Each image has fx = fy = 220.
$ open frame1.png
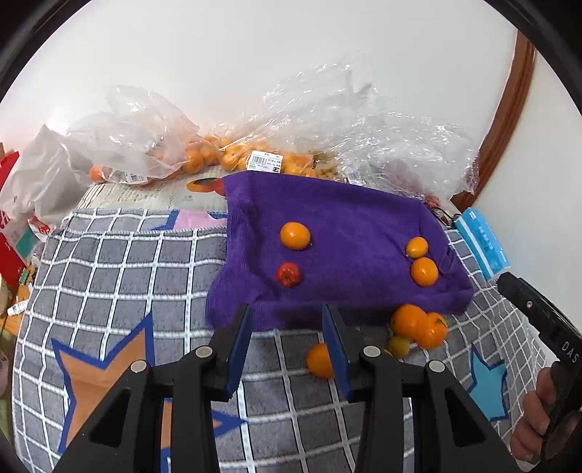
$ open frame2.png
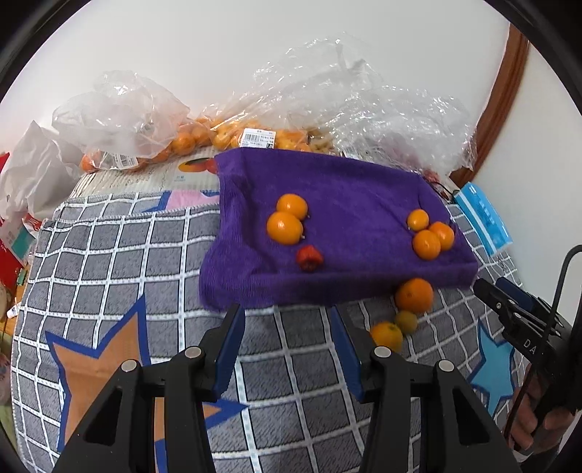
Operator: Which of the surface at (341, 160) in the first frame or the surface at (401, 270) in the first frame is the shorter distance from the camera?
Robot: Should be the surface at (401, 270) in the first frame.
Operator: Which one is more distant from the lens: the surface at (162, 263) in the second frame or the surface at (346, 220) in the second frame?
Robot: That's the surface at (346, 220) in the second frame.
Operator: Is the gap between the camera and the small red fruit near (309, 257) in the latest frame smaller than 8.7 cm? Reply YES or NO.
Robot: NO
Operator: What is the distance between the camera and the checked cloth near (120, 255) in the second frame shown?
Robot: Somewhere near 18.7 cm.
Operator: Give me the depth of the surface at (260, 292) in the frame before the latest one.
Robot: Maybe 18.2 cm.
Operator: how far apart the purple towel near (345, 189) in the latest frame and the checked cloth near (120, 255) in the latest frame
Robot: Around 30.9 cm.
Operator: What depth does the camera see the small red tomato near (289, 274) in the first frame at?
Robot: Roughly 21.7 cm.
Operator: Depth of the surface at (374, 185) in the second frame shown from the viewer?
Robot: Maybe 34.0 cm.
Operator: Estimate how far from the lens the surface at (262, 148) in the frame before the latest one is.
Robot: 34.2 cm from the camera.
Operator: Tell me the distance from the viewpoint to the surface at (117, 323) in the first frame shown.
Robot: 16.0 cm.
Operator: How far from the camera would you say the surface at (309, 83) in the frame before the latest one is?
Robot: It's roughly 27.2 cm from the lens.
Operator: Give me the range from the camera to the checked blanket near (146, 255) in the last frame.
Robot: About 19.3 cm.
